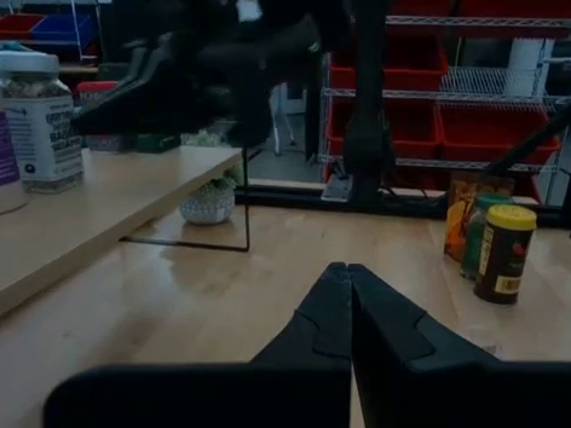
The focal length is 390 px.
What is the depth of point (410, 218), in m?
0.71
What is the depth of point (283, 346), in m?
0.06
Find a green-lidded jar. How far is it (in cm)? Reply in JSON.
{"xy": [485, 200], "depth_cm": 47.5}
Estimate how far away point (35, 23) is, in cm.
353.2
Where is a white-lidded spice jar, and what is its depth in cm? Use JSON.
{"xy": [36, 96], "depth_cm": 29.2}
